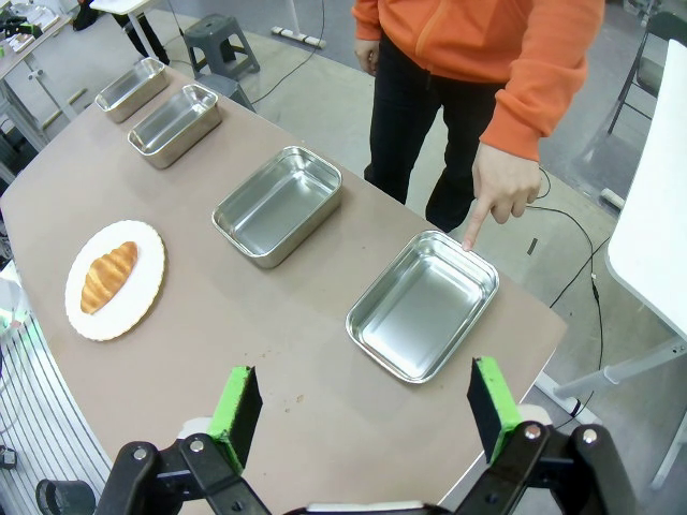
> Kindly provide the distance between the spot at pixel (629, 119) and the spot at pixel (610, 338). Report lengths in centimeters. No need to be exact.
142 centimetres.
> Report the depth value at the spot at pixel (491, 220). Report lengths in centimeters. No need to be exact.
156 centimetres.
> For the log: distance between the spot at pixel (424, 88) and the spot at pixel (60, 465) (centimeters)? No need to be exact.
122 centimetres.
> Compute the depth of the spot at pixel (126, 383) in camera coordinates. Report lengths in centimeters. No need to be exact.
51 centimetres.
